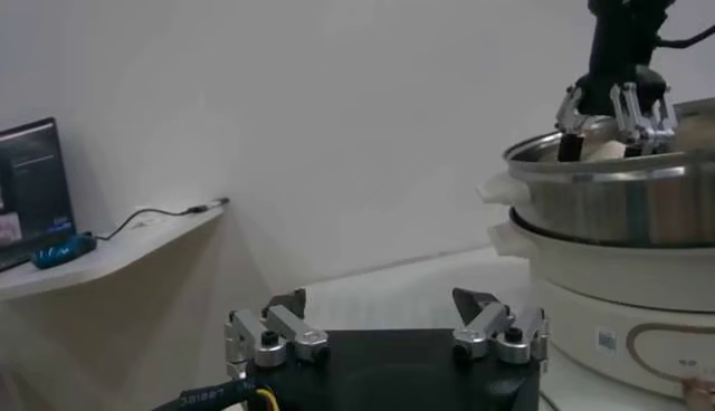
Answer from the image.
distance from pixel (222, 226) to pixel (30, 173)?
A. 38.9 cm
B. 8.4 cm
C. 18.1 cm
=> A
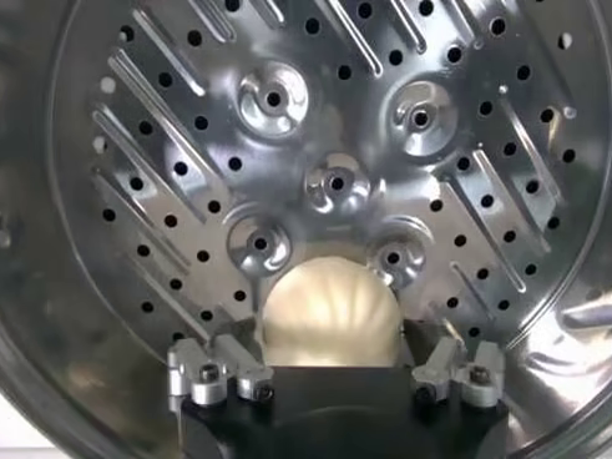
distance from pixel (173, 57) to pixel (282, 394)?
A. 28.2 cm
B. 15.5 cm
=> B
